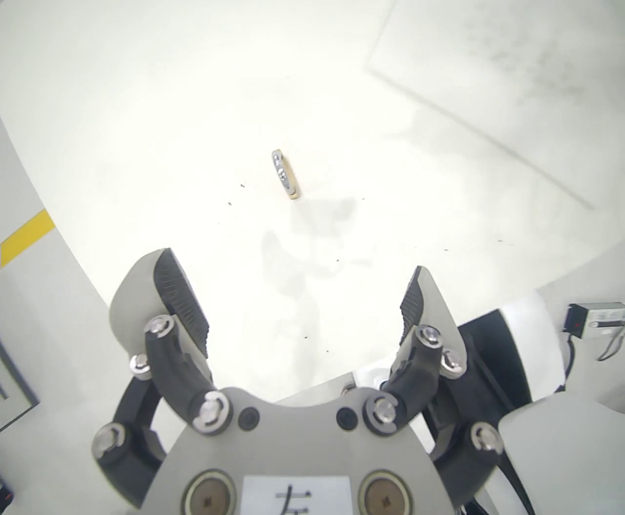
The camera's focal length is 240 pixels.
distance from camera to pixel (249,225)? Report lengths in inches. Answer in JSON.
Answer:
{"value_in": 10}
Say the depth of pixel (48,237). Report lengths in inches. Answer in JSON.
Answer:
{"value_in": 38}
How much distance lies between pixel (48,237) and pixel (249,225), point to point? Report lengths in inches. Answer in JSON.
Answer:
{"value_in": 52}
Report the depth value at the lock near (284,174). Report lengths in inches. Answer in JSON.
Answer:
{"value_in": 8}
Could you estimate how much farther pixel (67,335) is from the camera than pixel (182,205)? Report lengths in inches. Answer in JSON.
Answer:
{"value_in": 33}
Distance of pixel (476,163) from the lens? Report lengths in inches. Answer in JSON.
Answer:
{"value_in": 9}
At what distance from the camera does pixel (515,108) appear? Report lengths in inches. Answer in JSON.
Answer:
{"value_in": 8}
